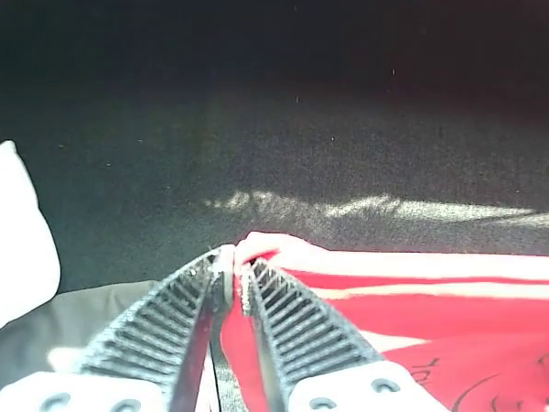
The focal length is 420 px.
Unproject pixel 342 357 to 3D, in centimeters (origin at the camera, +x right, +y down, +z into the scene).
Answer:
(1.4, 3.2, 8.8)

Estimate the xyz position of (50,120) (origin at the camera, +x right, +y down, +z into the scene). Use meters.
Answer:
(-0.147, -0.056, 0.271)

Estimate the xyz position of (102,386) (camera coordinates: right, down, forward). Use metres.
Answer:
(-0.030, 0.032, 0.074)

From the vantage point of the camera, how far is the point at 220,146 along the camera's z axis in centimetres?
26.3

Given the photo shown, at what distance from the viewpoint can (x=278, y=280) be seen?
0.113 meters

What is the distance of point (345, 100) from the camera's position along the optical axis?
10.46 inches

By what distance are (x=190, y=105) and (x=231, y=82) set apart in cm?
3.0

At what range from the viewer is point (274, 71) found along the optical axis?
269mm

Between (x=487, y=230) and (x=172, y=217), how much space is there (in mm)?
193

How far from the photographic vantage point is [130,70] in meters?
0.273

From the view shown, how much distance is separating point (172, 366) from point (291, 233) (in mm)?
176

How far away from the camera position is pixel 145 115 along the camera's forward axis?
0.879 ft

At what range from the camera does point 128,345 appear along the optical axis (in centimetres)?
8.9

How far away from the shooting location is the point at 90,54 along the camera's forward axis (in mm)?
276

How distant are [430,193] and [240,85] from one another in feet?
0.453

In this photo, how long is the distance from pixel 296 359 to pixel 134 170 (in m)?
0.206

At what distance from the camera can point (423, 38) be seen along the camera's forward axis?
272mm

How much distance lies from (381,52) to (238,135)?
4.24 inches
